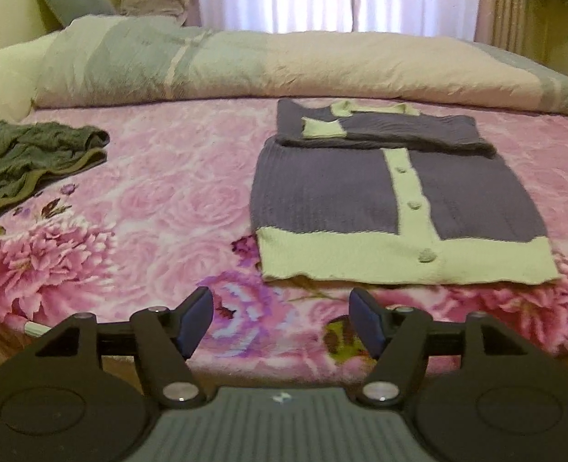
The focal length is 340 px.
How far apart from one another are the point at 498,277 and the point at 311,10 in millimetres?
1936

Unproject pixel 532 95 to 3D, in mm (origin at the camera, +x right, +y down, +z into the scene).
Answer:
(766, -398, 774)

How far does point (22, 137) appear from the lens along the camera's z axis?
556 millimetres

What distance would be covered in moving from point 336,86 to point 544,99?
68.8 centimetres

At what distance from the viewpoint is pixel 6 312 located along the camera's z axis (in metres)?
0.305

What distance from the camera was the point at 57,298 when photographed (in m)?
0.327

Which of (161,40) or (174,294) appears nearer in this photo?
(174,294)

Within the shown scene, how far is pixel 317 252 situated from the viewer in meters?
0.374

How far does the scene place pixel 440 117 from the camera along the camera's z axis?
687 mm

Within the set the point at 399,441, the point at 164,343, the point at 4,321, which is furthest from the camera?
the point at 4,321

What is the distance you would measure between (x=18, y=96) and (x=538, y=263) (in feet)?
4.678

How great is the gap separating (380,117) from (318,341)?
51.5 centimetres

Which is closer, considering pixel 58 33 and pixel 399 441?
pixel 399 441

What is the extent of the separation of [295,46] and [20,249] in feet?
3.082

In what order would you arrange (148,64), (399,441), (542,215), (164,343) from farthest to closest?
(148,64)
(542,215)
(164,343)
(399,441)

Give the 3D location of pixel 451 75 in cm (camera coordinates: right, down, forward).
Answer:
(47.0, -42.7, 79.7)

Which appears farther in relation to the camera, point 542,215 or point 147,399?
point 542,215

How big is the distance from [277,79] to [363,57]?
0.846ft

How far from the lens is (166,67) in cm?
84.6

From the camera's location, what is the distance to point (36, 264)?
0.367 metres

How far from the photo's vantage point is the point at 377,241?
15.16 inches

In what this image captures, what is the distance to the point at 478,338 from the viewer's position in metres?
0.077

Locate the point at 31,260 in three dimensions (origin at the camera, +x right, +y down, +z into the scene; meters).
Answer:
(-0.345, 0.047, 0.371)
